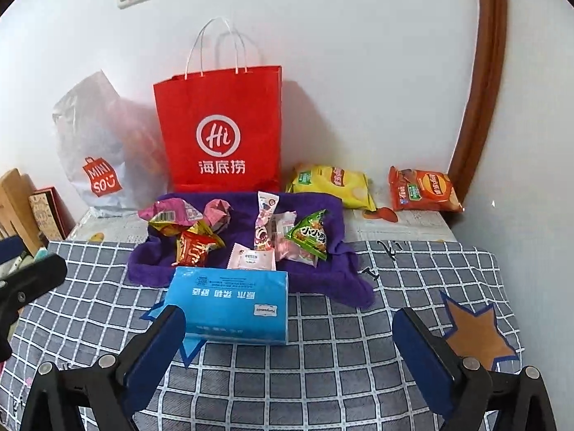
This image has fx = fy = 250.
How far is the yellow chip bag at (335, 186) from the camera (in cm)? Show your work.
Real size ≈ 16.4 cm
Edge pixels: (293, 177), (368, 193)
Apparent size = √((368 − 293)² + (193 − 177)²) = 77 px
Distance from the camera = focal length × real size ÷ apparent size = 250 × 16.4 ÷ 77 = 53.2 cm
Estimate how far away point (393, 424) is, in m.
0.212
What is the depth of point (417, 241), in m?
0.441
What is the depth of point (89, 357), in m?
0.249
